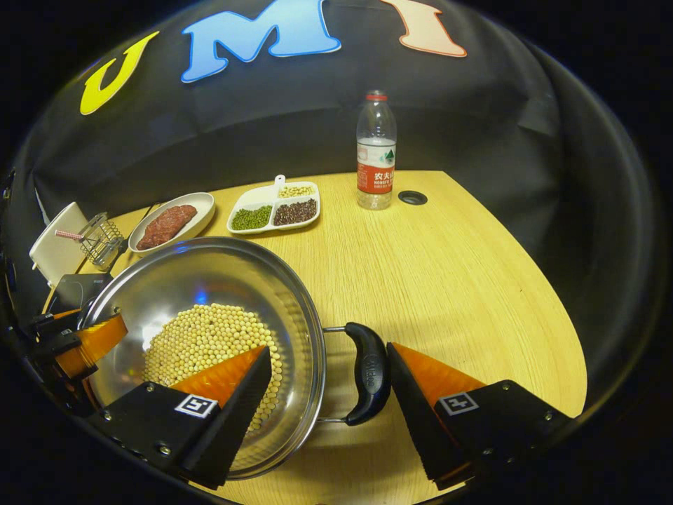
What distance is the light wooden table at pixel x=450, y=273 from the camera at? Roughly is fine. Approx. 0.25 m
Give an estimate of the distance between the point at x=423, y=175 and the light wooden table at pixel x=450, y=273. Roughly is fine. Approx. 0.33 m
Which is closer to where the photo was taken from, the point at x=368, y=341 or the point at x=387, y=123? The point at x=368, y=341
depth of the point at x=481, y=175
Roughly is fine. Approx. 0.46 m
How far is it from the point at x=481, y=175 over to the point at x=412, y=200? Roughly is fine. Approx. 0.28 m
